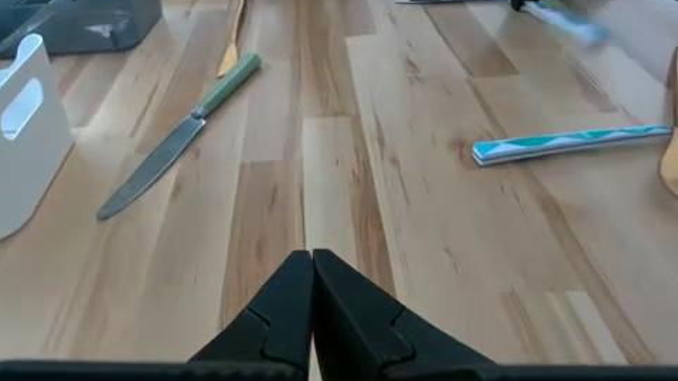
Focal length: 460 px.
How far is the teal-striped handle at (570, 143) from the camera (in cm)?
28.4
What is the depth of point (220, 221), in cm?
27.1
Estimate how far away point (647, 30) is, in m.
0.384
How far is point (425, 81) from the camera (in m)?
0.363
